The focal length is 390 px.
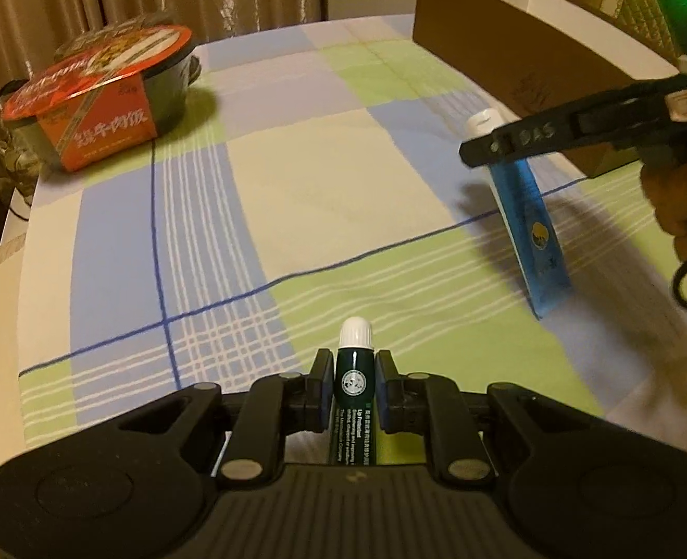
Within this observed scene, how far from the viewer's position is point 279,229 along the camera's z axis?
0.895 ft

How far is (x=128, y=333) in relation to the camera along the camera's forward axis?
0.222 meters

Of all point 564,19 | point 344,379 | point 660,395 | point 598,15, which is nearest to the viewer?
point 344,379

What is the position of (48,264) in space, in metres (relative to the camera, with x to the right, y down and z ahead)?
(-0.242, -0.009, 0.250)

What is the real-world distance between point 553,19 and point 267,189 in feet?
1.840

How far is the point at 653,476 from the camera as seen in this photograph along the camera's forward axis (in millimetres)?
46

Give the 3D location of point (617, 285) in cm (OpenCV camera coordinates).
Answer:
(21.1, 0.7, 24.5)

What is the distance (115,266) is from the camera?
0.251m

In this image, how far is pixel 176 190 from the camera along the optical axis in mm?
296

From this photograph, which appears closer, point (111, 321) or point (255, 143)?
point (111, 321)

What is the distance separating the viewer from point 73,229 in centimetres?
27.1

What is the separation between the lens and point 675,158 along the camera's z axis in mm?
125

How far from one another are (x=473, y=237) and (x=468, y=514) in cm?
24.4

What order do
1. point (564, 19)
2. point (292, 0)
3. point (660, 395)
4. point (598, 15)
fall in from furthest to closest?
1. point (292, 0)
2. point (564, 19)
3. point (598, 15)
4. point (660, 395)

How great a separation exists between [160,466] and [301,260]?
0.203 metres

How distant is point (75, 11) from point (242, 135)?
1182mm

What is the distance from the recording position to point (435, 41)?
0.445 metres

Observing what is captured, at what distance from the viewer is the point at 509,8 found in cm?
30.7

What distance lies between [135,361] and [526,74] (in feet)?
1.423

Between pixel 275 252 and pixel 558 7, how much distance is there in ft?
1.962

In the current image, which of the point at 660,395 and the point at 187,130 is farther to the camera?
the point at 187,130

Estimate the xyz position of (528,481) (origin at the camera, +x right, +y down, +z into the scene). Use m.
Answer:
(0.031, 0.034, 0.054)

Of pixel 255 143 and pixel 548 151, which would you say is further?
pixel 255 143
